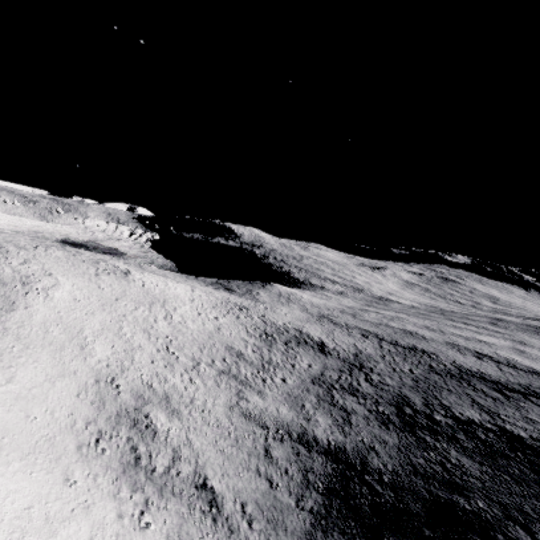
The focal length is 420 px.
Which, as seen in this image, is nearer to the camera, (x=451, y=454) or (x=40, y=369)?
(x=40, y=369)

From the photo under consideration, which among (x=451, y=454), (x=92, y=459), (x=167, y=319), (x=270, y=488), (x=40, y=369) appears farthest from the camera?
(x=167, y=319)

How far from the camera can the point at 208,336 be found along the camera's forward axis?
217 ft

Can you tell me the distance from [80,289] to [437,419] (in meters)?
49.7

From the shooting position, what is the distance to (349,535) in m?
35.5

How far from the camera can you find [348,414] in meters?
53.3

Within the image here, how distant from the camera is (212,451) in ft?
138

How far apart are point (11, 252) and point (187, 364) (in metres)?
28.5

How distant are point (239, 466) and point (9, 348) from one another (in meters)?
24.1

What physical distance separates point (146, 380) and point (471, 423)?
40.4 m

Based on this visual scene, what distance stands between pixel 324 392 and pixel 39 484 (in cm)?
3510

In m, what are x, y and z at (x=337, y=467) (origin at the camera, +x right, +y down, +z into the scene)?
(7.12, 19.63, 43.53)

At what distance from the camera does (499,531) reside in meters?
35.6

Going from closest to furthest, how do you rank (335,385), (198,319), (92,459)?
(92,459), (335,385), (198,319)

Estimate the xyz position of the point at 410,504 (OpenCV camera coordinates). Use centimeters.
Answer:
(1304, 2119, 3898)

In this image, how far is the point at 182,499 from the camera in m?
35.8

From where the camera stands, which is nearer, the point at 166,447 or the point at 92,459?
the point at 92,459

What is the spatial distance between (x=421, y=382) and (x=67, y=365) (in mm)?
48906

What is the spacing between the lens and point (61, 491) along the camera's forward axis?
3195 cm

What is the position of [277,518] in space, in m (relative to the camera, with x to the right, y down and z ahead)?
(1.00, 20.14, 36.50)

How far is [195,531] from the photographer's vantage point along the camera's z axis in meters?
33.3

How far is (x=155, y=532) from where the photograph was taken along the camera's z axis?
31.9 meters

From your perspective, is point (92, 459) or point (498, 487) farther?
point (498, 487)
